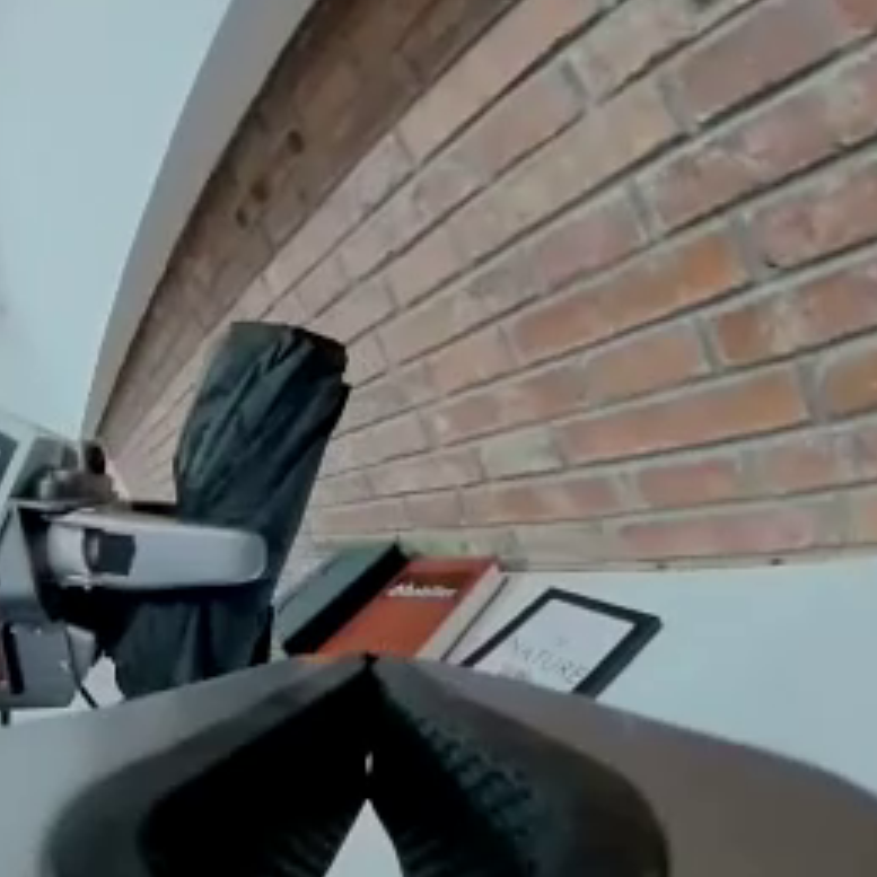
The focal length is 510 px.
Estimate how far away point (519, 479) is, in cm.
58.0
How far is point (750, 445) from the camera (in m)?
0.372
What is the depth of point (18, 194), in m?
1.289
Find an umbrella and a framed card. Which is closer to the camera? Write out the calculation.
Umbrella: at (245, 452), depth ≈ 23.9 cm
Framed card: at (563, 641), depth ≈ 45.2 cm
Compare the depths: 23.9 < 45.2
Closer to the camera: umbrella
